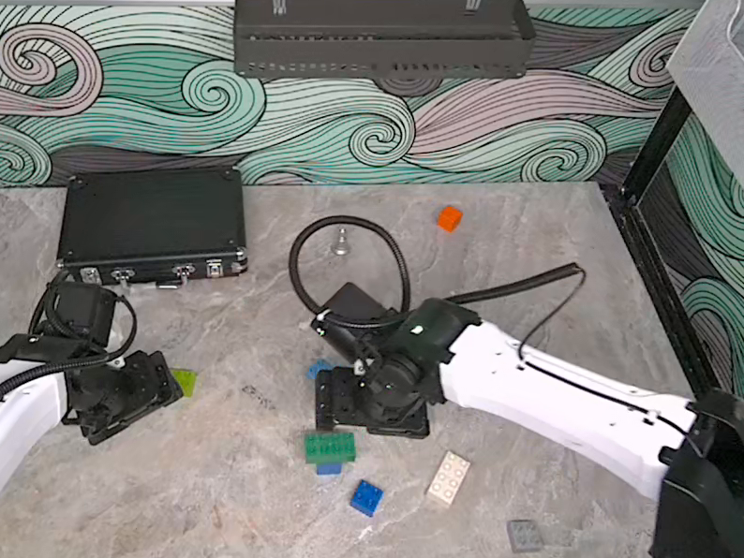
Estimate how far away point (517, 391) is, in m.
0.528
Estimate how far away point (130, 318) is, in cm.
76.6
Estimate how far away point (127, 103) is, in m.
1.151
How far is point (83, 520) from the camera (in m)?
0.862
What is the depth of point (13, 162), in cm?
124.5
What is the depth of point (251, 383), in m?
0.987
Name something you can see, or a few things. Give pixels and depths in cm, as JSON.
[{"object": "white lego brick", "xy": [451, 471], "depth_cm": 88.4}, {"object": "dark green lego brick", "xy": [319, 448], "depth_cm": 86.6}, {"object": "black hard case", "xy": [200, 227], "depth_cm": 110.5}, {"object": "grey lego plate", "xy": [525, 535], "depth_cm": 83.1}, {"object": "blue lego brick", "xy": [365, 497], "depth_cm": 86.1}]
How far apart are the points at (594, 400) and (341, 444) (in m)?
0.425
